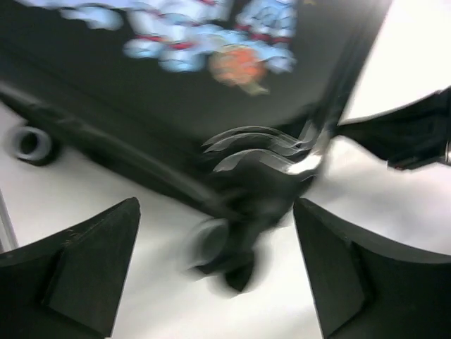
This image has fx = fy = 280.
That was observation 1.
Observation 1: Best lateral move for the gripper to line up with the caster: left.
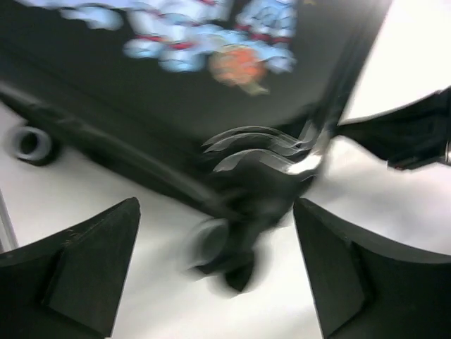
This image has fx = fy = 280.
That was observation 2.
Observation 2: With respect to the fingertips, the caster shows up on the left side of the frame.
